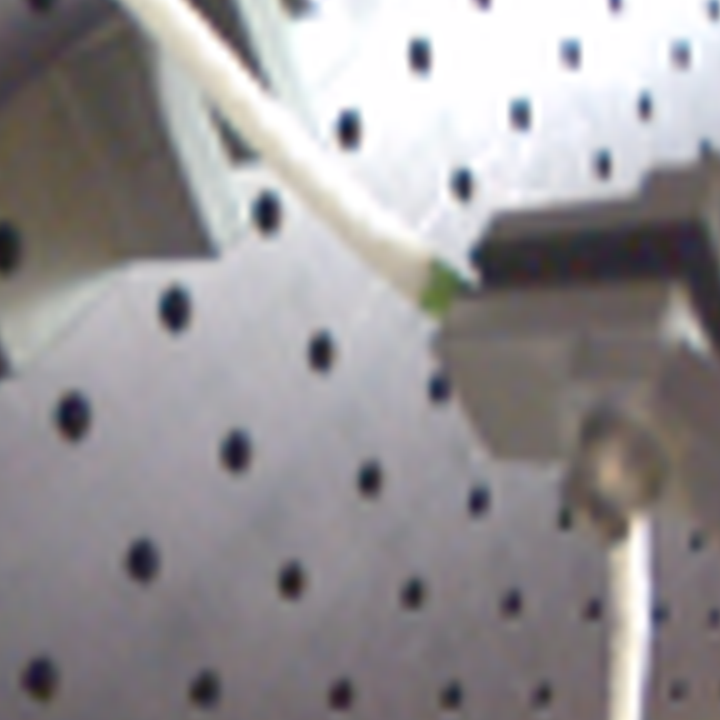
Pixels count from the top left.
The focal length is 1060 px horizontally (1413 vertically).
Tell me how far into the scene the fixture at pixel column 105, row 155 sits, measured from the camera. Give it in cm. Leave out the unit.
16.9
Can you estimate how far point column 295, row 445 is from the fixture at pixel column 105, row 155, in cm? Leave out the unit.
6.3
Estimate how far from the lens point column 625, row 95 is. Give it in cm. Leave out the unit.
27.7
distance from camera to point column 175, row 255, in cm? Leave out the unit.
16.7
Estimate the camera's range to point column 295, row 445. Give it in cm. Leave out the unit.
21.0
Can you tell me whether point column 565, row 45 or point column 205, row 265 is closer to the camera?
point column 205, row 265
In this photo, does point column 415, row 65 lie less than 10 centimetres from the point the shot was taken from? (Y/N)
N
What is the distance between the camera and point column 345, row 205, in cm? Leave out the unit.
13.2
